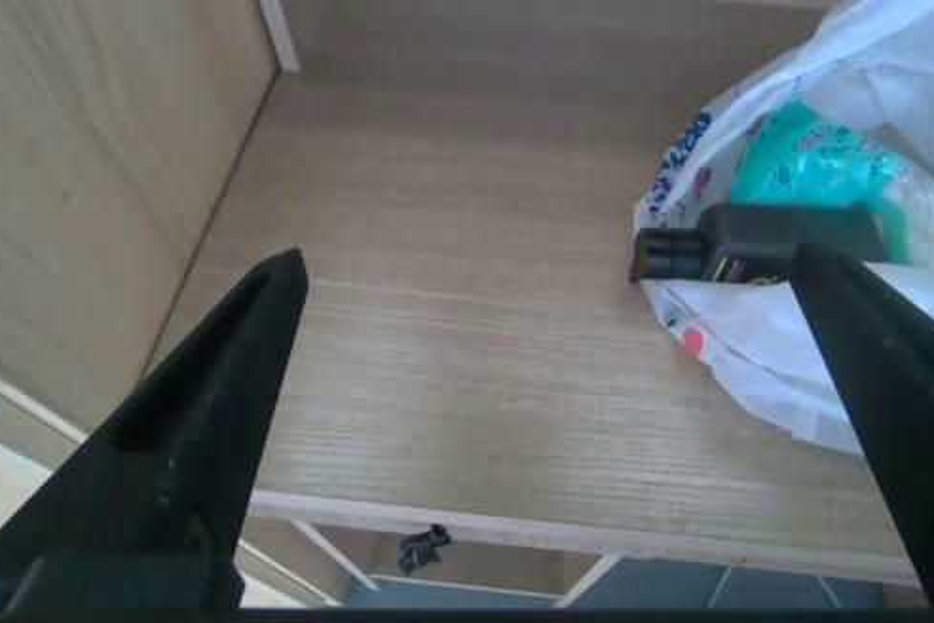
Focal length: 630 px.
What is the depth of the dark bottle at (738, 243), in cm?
32.1
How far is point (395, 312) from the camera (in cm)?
36.1
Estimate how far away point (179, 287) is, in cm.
36.2
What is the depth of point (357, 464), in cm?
31.2
